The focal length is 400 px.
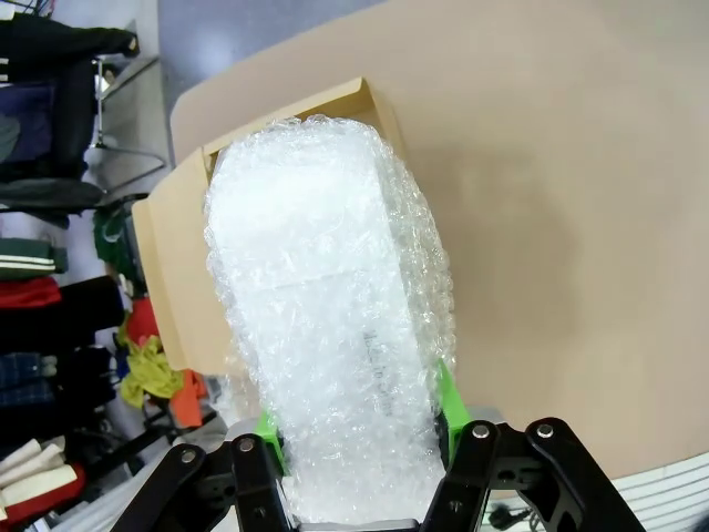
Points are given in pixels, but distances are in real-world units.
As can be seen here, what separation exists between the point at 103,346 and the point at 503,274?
1901 mm

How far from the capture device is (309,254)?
0.100m

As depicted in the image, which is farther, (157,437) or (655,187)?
(157,437)

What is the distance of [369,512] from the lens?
121mm

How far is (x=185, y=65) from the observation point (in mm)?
1545

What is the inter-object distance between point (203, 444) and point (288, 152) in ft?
6.597

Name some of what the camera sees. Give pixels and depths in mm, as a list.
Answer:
- cardboard box (176, 288): 458 mm

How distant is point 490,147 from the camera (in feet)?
1.231

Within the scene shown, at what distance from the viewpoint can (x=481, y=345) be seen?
40.5 cm

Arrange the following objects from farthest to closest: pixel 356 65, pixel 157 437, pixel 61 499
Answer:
pixel 157 437 → pixel 61 499 → pixel 356 65

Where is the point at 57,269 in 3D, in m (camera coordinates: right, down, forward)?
(-0.888, -0.008, 0.956)

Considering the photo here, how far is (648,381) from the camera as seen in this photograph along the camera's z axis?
0.347m

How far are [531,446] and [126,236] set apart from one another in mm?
1716

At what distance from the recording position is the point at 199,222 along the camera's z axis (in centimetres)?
39.8

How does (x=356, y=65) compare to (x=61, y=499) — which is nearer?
(x=356, y=65)

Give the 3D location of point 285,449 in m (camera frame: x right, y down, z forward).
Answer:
(-0.022, 0.055, 0.115)

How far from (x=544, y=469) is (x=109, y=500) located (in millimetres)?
1853

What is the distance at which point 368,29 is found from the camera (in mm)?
395
